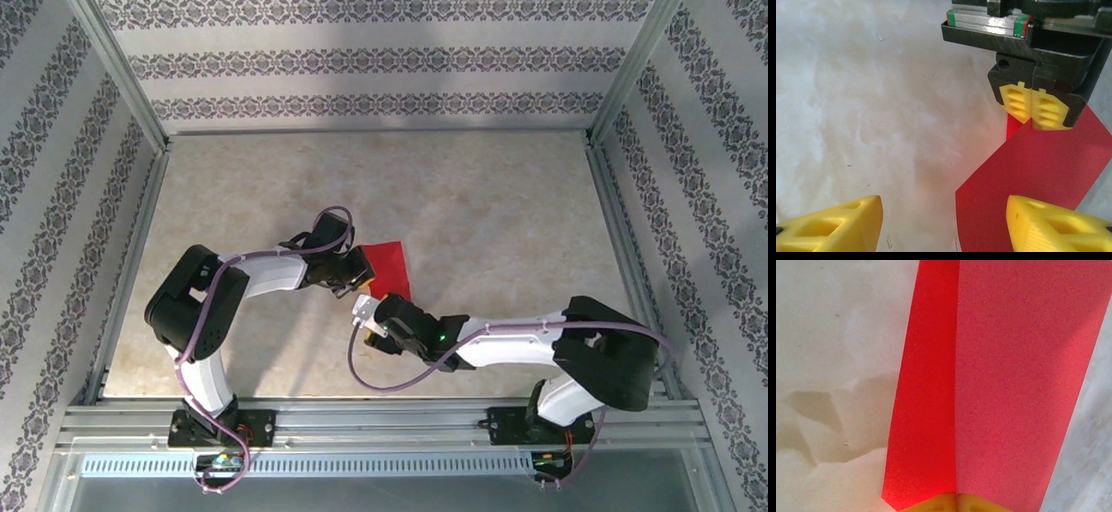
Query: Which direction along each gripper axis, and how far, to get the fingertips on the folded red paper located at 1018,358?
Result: 2.2 cm right; 4.1 cm up; 3.1 cm forward.
